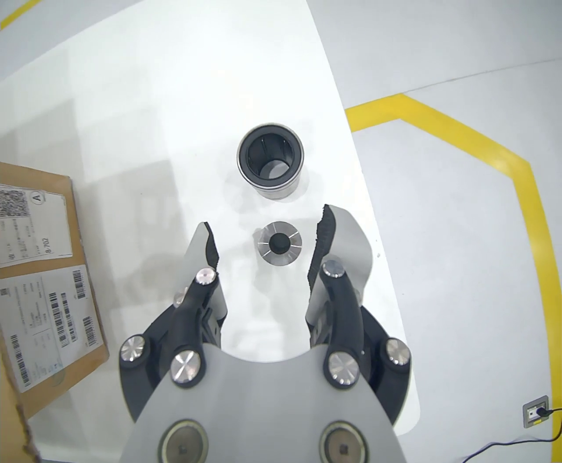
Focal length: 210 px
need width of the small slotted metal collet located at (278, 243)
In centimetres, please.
Roughly 3.7 centimetres.

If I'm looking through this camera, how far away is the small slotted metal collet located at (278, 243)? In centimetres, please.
17.5 centimetres.

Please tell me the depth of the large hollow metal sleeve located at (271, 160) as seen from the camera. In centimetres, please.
The large hollow metal sleeve located at (271, 160) sits about 21.3 centimetres away.

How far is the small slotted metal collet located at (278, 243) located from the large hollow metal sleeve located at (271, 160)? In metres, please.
About 0.090 metres apart.

